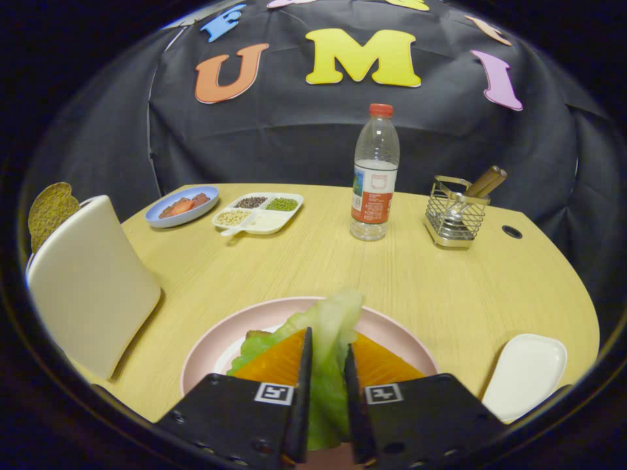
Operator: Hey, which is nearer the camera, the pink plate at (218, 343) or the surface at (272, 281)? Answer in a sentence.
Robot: I'd say the pink plate at (218, 343).
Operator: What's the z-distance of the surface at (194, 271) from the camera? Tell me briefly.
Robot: Close to 27.8 cm.
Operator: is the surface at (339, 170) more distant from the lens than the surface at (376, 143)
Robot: yes
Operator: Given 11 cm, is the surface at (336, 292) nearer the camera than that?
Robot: no
